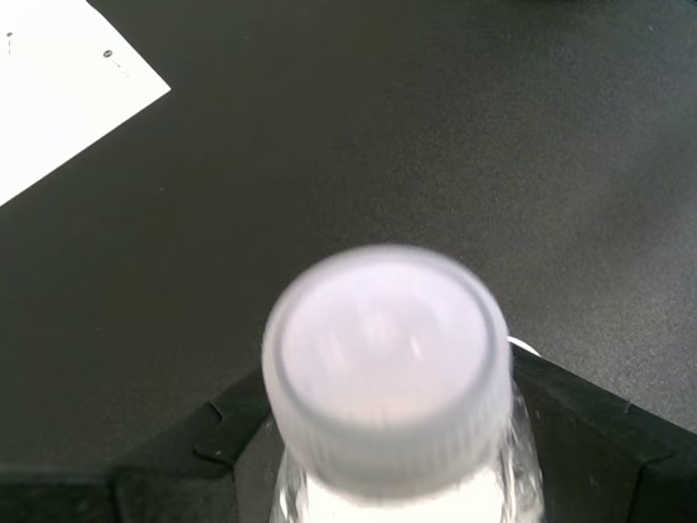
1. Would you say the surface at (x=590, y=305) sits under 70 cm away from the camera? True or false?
true
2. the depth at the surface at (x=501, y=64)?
The surface at (x=501, y=64) sits about 39.1 cm away.
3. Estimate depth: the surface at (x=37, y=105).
Maybe 41.5 cm.
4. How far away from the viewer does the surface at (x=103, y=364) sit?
Estimated at 31.8 cm.
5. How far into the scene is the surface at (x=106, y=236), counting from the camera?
Its depth is about 35.8 cm.
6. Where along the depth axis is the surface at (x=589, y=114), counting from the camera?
Maybe 36.5 cm.
